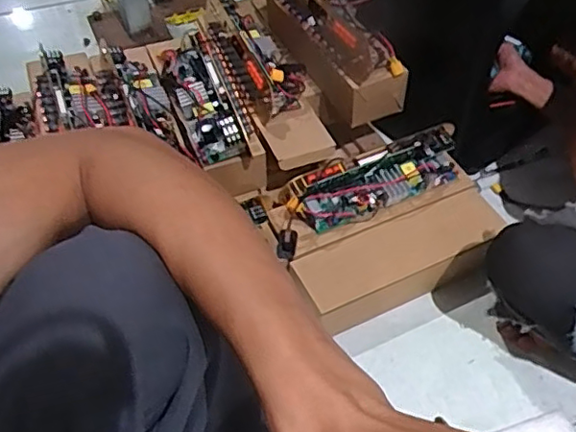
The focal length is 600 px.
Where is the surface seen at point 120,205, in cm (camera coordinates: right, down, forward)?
(-8.6, -0.5, 31.0)

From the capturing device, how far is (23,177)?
12.41 inches

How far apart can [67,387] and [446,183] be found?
71.2 cm

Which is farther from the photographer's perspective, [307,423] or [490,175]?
[490,175]

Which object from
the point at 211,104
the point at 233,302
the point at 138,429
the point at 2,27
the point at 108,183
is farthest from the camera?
the point at 2,27

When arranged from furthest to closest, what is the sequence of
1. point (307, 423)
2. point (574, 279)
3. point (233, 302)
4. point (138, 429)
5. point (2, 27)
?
1. point (2, 27)
2. point (574, 279)
3. point (138, 429)
4. point (233, 302)
5. point (307, 423)

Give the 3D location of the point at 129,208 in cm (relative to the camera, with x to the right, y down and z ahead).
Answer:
(-8.1, -0.4, 30.8)

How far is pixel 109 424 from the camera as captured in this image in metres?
0.28

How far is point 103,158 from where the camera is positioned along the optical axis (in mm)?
332

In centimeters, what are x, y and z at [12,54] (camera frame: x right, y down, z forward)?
(-53.8, -31.5, 117.6)

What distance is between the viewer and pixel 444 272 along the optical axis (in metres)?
0.83

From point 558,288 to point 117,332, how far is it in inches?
23.23

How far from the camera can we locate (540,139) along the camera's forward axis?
3.507 feet

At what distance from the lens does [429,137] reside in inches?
34.35

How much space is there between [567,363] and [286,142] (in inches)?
18.61

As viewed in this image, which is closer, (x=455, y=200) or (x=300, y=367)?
(x=300, y=367)

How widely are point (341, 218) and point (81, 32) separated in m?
0.72

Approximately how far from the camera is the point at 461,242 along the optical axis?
82.3 centimetres

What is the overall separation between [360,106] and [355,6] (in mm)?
153

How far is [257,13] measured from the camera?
3.528ft

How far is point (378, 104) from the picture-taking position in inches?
34.59

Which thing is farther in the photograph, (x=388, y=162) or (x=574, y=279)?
(x=388, y=162)

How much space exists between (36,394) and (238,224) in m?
0.12
